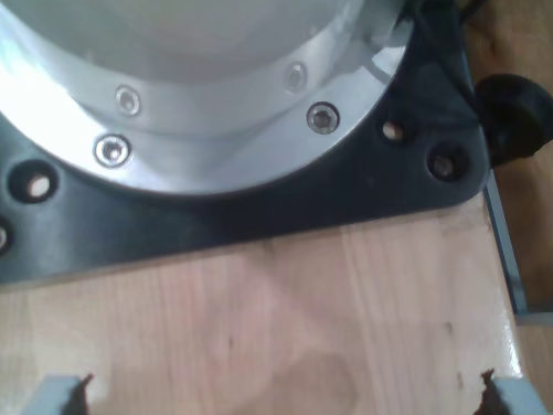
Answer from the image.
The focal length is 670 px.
Which of the spot at <534, 221> and the black base plate at <223, 212> is at the greater distance from the camera? Answer: the spot at <534, 221>
Please tell me the depth of the bare wooden table at <278, 317> as seen from the camera. Answer: approximately 18.2cm
If I'm looking through this camera, how far away is the spot at <247, 257>? Answer: approximately 18.4cm
Please compute the straight-line distance between the spot at <506, 148> and the spot at <235, 252>. Answer: approximately 8.4cm
